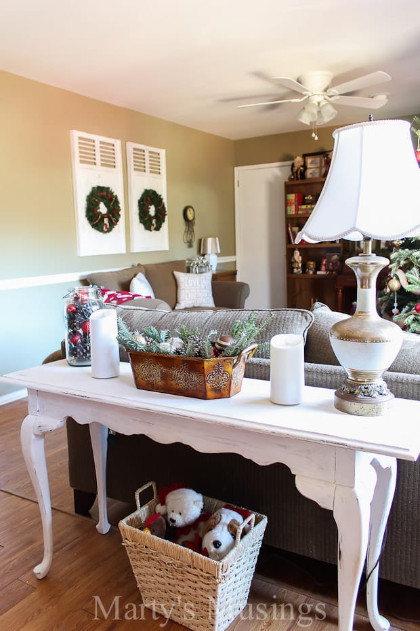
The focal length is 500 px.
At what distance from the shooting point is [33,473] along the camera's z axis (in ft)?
5.44

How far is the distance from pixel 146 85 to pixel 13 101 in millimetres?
1081

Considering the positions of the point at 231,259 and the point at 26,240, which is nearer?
the point at 26,240

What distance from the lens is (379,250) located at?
5.49 metres

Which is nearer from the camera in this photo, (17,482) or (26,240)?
(17,482)

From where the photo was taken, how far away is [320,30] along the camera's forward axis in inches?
125

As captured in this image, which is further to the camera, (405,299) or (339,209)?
(405,299)

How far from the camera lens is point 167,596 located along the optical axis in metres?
1.50

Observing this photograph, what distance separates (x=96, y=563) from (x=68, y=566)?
10 centimetres

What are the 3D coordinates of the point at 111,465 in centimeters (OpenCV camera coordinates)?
(-40, 60, 202)

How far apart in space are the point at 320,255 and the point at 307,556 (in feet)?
16.6

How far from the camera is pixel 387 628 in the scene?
1.45 metres

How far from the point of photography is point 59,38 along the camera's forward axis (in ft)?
10.3

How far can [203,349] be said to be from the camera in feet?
4.47

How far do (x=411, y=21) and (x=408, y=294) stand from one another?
1.87 metres

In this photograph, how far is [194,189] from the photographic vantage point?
5.94 meters

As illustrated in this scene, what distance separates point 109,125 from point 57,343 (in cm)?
208

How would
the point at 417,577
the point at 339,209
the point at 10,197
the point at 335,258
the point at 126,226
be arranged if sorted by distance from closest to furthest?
1. the point at 339,209
2. the point at 417,577
3. the point at 10,197
4. the point at 126,226
5. the point at 335,258

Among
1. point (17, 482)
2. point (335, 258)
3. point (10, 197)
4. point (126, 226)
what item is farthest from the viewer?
point (335, 258)

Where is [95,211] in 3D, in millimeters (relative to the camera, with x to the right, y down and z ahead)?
(-1026, -935, 4500)

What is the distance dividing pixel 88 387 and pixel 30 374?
0.97 ft

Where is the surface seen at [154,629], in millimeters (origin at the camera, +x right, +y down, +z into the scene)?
(-165, 939, 1497)

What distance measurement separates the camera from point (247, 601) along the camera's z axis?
1601mm
